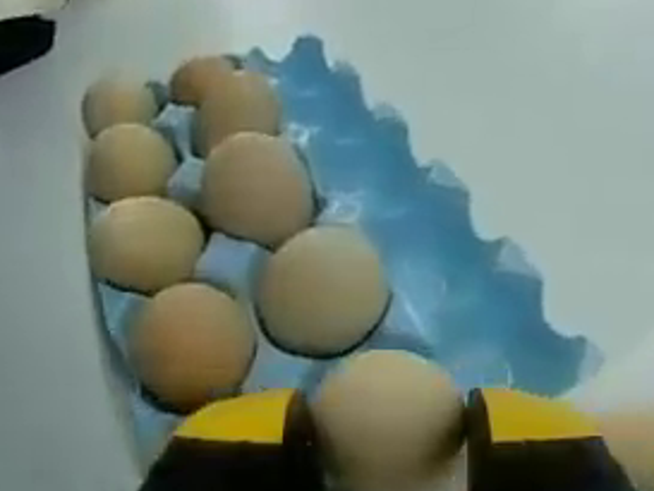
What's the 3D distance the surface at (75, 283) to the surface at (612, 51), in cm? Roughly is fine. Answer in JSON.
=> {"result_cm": 37}
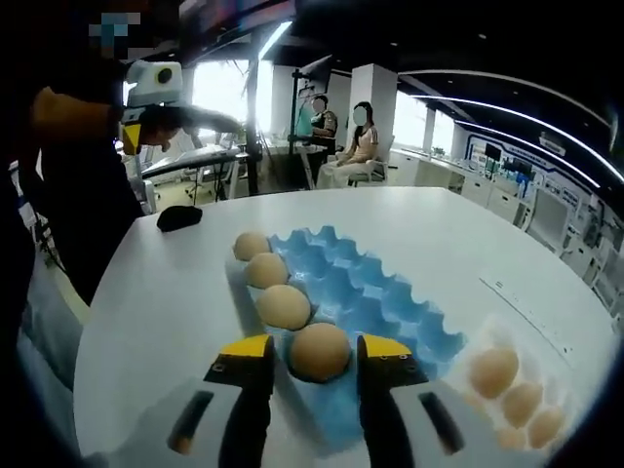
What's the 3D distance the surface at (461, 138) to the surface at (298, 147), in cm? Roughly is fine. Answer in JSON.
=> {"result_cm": 693}
